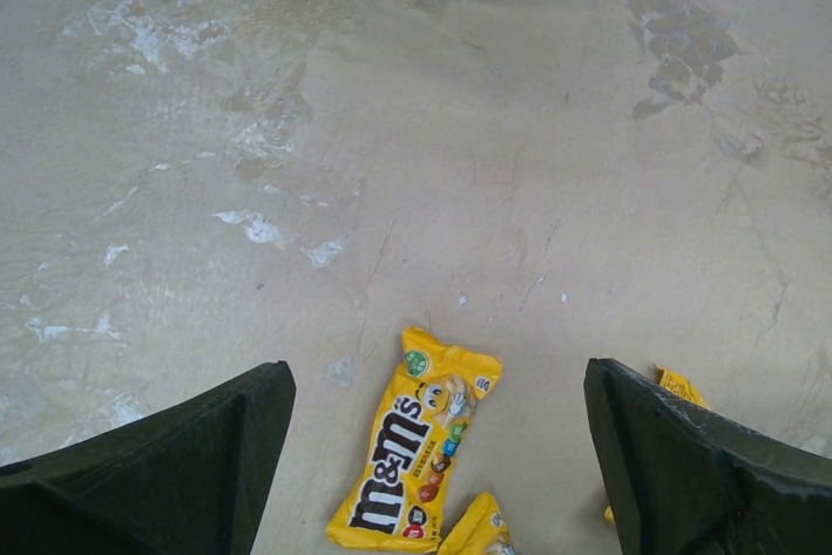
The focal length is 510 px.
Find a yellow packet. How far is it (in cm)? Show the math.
Position in the image: (387, 516)
Opposite edges: (371, 433), (453, 465)
Span in the image = √((453 − 371)² + (465 − 433)²) = 88 px
Actual span ≈ 5.1 cm
Depth = focal length × actual span ÷ span in the image = 510 × 5.1 ÷ 88 = 29.6 cm
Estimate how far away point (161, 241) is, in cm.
26.7
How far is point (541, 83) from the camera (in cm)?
33.6
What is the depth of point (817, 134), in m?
0.411
